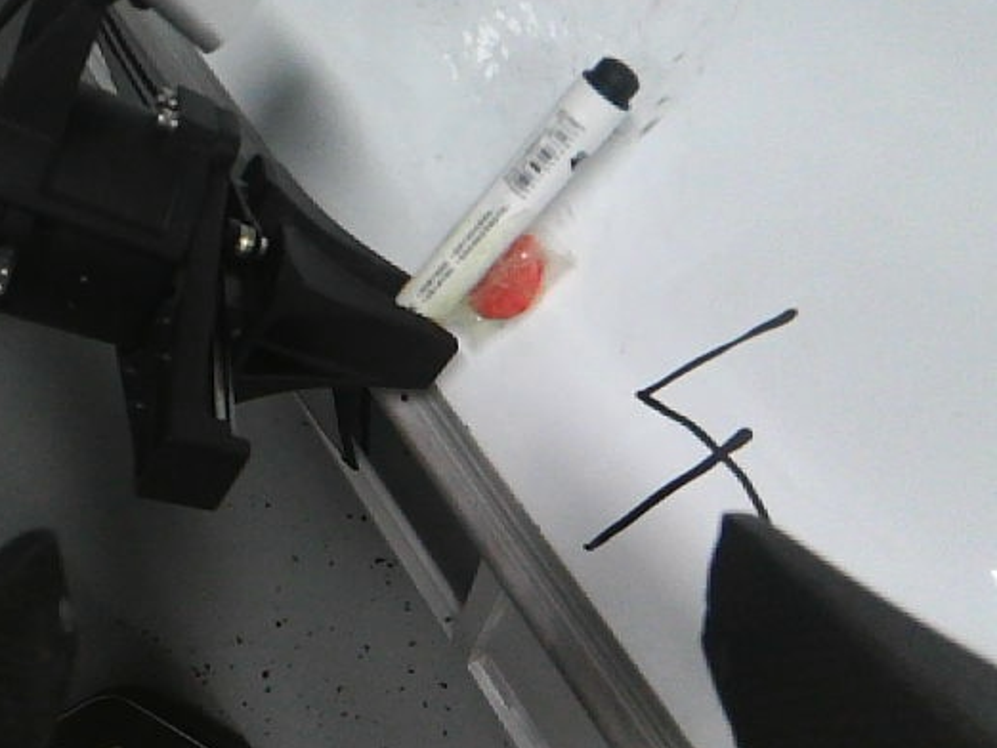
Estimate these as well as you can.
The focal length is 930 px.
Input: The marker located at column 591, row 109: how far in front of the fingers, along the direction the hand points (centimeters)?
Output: 15.9
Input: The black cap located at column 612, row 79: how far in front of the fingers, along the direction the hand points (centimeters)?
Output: 15.9
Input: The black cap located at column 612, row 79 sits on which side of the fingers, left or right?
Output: right
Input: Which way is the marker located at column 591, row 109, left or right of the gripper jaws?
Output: right
